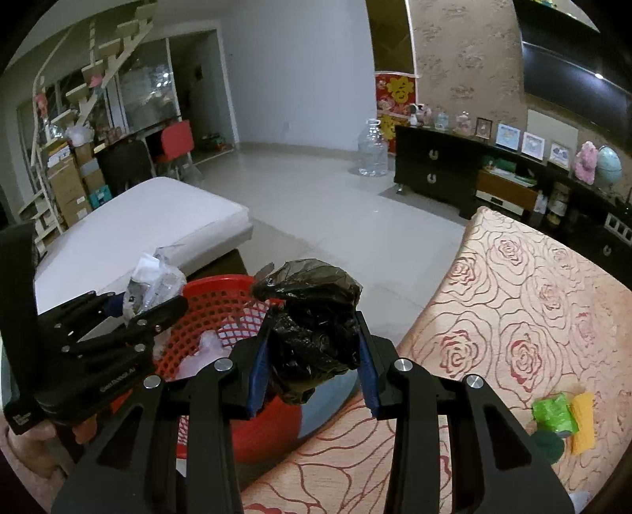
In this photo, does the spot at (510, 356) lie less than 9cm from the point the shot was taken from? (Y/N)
N.

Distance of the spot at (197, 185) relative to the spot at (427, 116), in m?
2.086m.

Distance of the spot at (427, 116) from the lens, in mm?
1102mm.

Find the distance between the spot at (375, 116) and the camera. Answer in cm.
165.4cm.

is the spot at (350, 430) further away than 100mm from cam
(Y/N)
Y.

